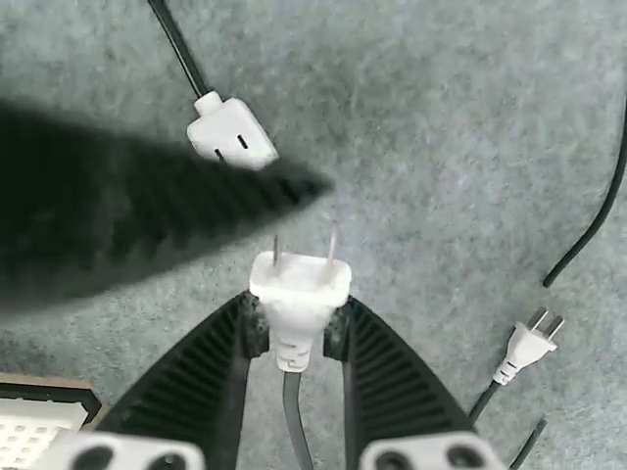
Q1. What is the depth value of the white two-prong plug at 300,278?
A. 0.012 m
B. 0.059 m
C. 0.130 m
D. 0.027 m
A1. C

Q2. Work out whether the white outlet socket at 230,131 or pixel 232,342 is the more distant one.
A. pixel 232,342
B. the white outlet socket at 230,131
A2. B

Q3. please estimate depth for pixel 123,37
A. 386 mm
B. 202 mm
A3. B

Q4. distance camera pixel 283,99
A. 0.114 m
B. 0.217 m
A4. B

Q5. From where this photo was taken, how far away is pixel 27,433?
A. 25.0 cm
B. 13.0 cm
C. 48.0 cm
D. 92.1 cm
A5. A

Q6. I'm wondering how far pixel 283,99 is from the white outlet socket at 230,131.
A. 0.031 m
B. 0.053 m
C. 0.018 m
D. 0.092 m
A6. A

